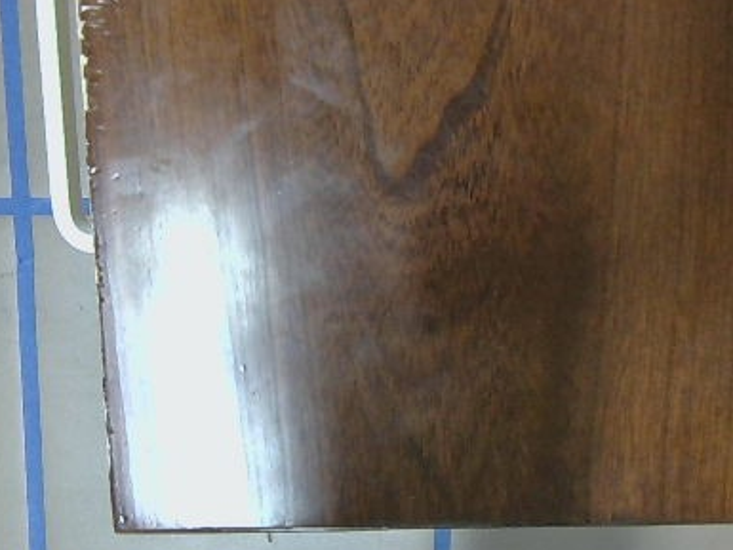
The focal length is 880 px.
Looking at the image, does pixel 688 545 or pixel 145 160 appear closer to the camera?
pixel 145 160

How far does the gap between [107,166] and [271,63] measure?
0.062 m

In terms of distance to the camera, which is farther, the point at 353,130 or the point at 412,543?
the point at 412,543

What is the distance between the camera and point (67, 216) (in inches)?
13.57

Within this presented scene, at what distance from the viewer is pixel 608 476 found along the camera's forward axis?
0.961 ft

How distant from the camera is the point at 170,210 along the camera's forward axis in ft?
0.940

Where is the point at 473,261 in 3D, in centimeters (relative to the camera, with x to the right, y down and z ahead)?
(3.5, -0.4, 28.4)

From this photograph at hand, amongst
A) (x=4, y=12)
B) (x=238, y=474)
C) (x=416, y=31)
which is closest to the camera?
(x=416, y=31)

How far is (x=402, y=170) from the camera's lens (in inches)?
11.05

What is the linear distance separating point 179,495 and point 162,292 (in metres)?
0.069

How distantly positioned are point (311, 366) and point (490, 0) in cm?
13.0

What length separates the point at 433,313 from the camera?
28.7 centimetres

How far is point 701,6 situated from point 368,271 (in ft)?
0.437

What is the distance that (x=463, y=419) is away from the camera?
0.959 ft

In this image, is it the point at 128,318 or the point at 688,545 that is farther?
the point at 688,545

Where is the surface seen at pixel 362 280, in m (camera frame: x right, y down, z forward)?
(-0.001, 0.002, 0.287)

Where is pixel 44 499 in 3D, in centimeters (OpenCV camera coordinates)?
(-19.0, 13.3, 53.3)

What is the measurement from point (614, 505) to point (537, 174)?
114mm

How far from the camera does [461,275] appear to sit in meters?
0.285

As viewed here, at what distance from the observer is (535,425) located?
0.292 metres

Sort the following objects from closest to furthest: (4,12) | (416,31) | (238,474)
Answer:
(416,31) → (238,474) → (4,12)

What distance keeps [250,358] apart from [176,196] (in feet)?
0.190

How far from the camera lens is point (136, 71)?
0.919 ft
